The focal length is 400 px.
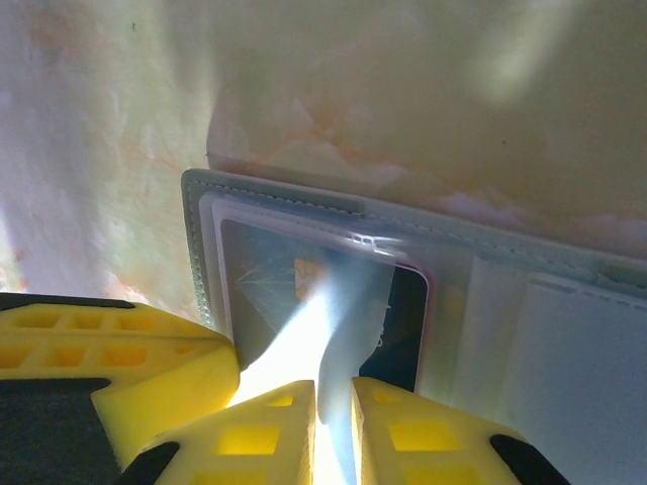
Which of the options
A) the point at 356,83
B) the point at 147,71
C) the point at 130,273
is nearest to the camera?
the point at 356,83

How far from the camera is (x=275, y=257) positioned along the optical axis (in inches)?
3.75

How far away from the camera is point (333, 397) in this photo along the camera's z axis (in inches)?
3.88

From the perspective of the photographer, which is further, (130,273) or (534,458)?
(130,273)

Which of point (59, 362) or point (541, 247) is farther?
point (59, 362)

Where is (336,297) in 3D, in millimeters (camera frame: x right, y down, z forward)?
(2, 12, 87)

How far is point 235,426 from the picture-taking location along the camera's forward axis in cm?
7.0

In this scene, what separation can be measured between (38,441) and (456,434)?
80mm

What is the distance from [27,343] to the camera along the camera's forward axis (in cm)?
9.3

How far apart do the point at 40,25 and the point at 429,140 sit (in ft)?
0.52

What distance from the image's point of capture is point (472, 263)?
7.0 cm

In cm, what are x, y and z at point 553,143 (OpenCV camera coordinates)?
(3.5, -1.5, 6.1)

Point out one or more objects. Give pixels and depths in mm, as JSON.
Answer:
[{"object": "chip-bearing card", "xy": [273, 293], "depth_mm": 99}]

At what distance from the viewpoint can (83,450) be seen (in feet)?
0.26

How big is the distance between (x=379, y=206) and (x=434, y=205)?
0.01m

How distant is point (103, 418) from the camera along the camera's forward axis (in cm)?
8.1

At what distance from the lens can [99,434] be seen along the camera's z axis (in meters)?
0.08
